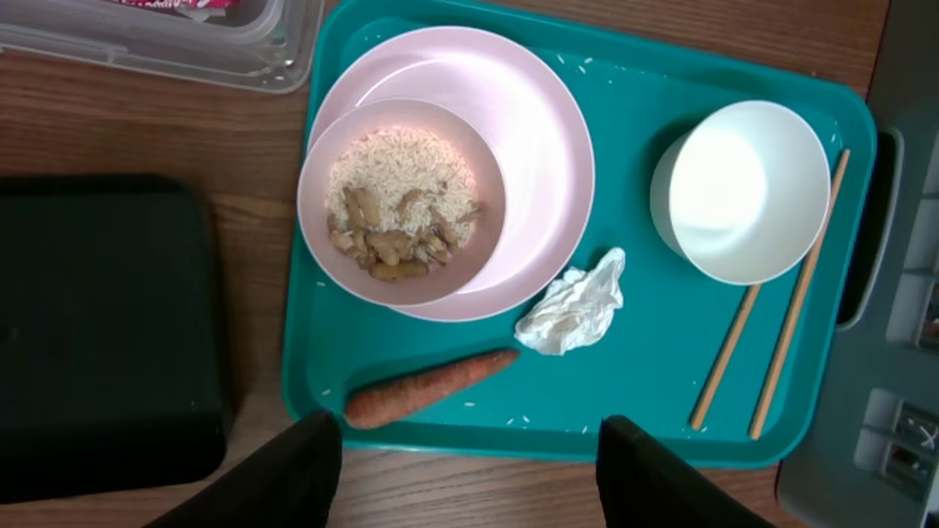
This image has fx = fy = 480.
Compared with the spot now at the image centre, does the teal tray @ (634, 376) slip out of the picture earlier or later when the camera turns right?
later
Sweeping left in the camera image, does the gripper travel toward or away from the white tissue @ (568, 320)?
away from
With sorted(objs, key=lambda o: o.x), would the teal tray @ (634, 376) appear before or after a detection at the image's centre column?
after
